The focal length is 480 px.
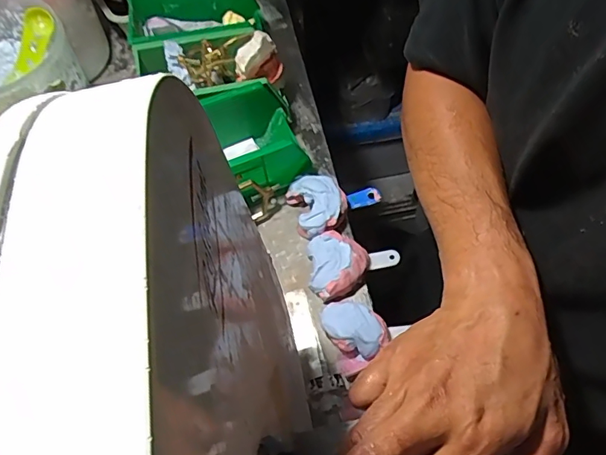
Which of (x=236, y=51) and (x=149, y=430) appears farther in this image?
(x=236, y=51)

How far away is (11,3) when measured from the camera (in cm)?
54.4

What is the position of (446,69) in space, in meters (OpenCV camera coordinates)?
(0.114, -0.124, 0.370)

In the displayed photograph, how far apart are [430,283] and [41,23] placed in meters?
0.60

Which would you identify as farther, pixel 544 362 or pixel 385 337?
pixel 385 337

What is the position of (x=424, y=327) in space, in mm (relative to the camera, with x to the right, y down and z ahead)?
(73, 60, 277)

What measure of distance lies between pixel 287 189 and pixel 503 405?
0.38 metres

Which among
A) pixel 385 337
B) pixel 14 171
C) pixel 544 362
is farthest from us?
pixel 385 337

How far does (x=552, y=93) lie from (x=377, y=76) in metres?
1.11

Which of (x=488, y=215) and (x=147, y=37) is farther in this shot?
(x=147, y=37)

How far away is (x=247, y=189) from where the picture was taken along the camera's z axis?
52.9cm

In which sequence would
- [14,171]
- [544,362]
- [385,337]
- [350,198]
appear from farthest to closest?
[350,198] > [385,337] > [544,362] > [14,171]

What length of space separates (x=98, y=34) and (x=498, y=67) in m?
0.58

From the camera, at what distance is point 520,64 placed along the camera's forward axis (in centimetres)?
27.0

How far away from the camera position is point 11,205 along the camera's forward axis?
134 millimetres

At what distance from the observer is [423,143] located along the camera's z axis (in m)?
0.36

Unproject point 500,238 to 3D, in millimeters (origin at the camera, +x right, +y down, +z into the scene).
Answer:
(125, 7, 289)

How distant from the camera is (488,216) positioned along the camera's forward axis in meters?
0.30

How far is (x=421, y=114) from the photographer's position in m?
0.37

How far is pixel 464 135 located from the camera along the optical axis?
0.35 m

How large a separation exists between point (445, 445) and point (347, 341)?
0.23m

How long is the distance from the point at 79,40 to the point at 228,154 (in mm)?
236

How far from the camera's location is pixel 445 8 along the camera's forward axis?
0.34 meters
